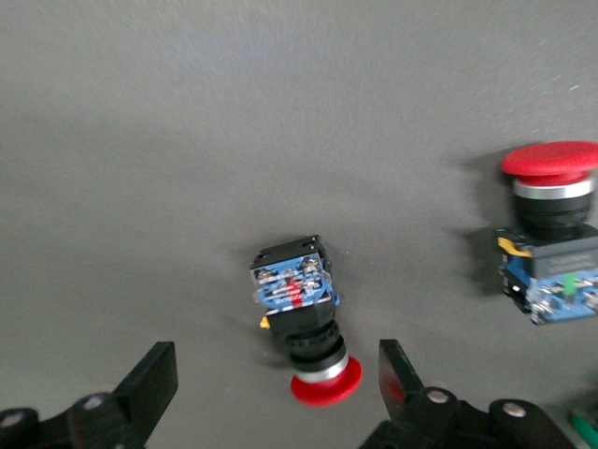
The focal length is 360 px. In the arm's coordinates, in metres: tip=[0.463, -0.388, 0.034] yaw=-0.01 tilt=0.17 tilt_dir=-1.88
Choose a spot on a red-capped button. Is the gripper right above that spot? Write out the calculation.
Red-capped button: pixel (301, 313)
Where the gripper would land: (282, 349)
Offset right in the picture ≈ 0.010 m
Offset up in the picture ≈ 0.021 m
Picture right, in the arm's axes = (cos(yaw), sin(yaw)) = (cos(-0.01), sin(-0.01)) = (1.000, -0.010)
Picture up, in the arm's axes = (-sin(yaw), cos(yaw)) = (0.010, 1.000)
Move = offset right × picture right + offset up × picture up = 0.010 × (1.000, -0.010) + 0.021 × (0.010, 1.000) = (0.010, 0.021) m
Target = tip + move = (0.463, -0.388) + (0.010, 0.021) = (0.473, -0.367) m
Distance to move = √(0.010² + 0.021²) = 0.023 m
Lined up (within 0.02 m)? 0.023 ≥ 0.02, so no
